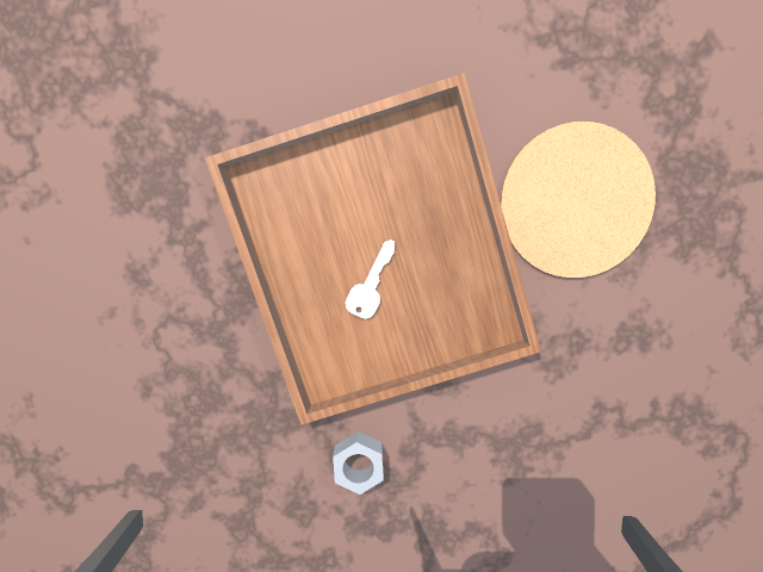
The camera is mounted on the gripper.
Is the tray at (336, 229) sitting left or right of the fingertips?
Going by the photo, left.
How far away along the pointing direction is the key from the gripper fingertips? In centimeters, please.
22.9 cm or so.
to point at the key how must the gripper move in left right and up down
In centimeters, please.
1.1 cm left and 0.1 cm up.
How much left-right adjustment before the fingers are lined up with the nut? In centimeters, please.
Something like 1.7 cm left.
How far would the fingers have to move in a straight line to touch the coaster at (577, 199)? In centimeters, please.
Roughly 27.1 cm.
